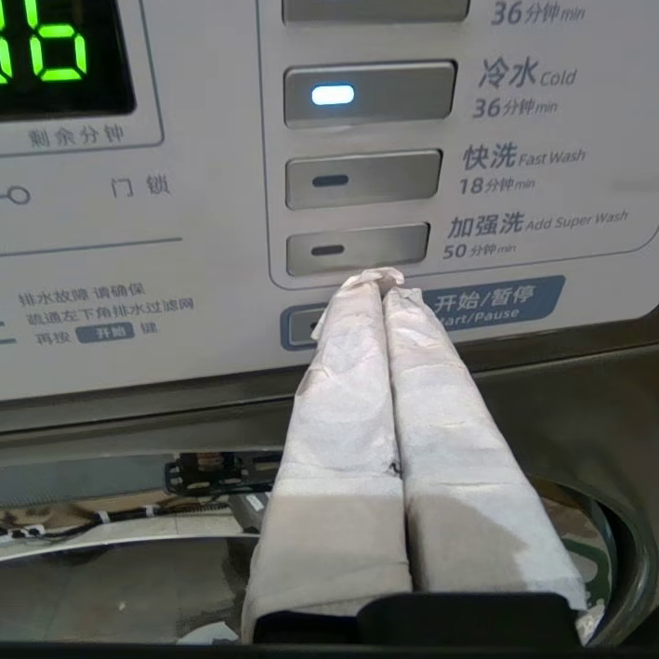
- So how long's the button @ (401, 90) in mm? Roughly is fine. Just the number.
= 25
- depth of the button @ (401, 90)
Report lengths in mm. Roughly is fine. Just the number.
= 90
